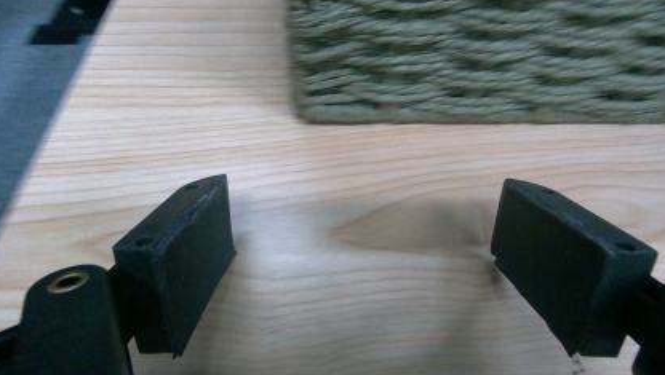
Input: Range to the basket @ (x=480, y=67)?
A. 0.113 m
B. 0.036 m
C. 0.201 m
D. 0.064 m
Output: A
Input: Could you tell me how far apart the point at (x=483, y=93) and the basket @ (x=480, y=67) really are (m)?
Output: 0.011 m
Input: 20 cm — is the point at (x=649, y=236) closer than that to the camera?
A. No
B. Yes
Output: B
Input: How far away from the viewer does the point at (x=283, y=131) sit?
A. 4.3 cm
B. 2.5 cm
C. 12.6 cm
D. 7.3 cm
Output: C
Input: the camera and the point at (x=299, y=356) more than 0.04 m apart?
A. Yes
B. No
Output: A
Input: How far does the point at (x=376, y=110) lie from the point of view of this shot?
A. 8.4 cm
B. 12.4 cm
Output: B
